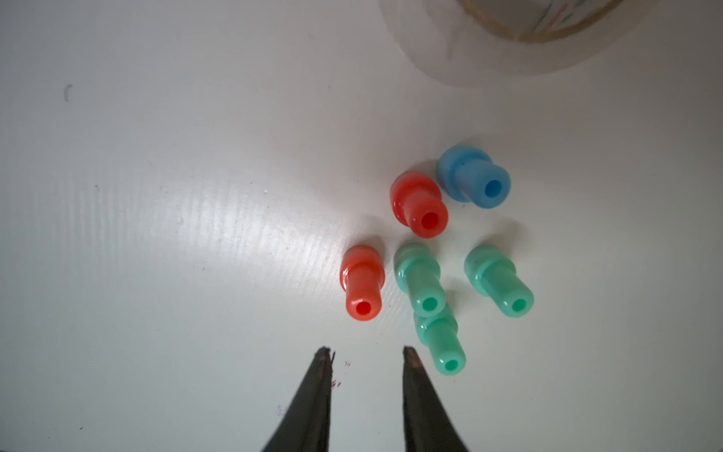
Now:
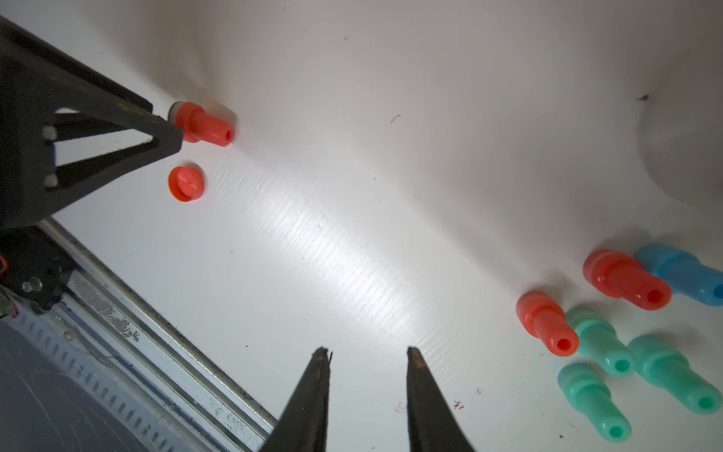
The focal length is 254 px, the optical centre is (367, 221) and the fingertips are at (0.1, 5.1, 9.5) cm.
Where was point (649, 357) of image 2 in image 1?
[478, 269]
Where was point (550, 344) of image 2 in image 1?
[351, 310]
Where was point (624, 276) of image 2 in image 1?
[408, 204]
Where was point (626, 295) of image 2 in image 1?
[411, 225]
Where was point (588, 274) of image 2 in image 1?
[391, 208]
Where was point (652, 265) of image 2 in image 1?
[444, 176]
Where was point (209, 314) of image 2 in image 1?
out of view
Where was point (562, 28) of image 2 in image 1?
out of view
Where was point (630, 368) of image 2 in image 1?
[439, 304]
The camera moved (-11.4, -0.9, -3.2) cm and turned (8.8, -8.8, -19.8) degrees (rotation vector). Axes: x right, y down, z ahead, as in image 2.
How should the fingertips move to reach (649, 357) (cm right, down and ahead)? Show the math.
Same point in image 1: (478, 269)
Lens distortion: small
Without the rotation = (478, 269) rotated by (-8.8, 8.8, 19.8) degrees = (501, 364)
Parallax in x = 501 - 649 = -148 px
Pixels from centre = 501 - 367 = 134 px
Depth = (focal length * move right - pixels from centre * move ahead) / parallax = (254 * (-11.4) - 134 * (-3.2)) / (-148) = (-2895.6 - (-428.8)) / (-148) = -2466.8 / (-148) = 16.7 cm
Right of the camera ~ 18.6 cm
Down from the camera ~ 8.4 cm
From the fingertips = (right, down, depth) - fingertips = (18.6, 8.4, 16.7) - (0.1, 5.1, 9.5) = (18.5, 3.3, 7.2) cm
Between the fingers? no
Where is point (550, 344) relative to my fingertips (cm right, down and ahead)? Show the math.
Same point in image 1: (351, 310)
Lens distortion: small
Without the rotation = (351, 310) rotated by (-8.8, 8.8, 19.8) degrees = (352, 350)
Parallax in x = 352 - 550 = -198 px
Pixels from centre = 352 - 367 = -15 px
Depth = (focal length * move right - pixels from centre * move ahead) / parallax = (254 * (-11.4) - (-15) * (-3.2)) / (-198) = (-2895.6 - 48) / (-198) = -2943.6 / (-198) = 14.9 cm
Right of the camera ~ 10.8 cm
Down from the camera ~ 6.8 cm
From the fingertips = (right, down, depth) - fingertips = (10.8, 6.8, 14.9) - (0.1, 5.1, 9.5) = (10.7, 1.7, 5.4) cm
Between the fingers? no
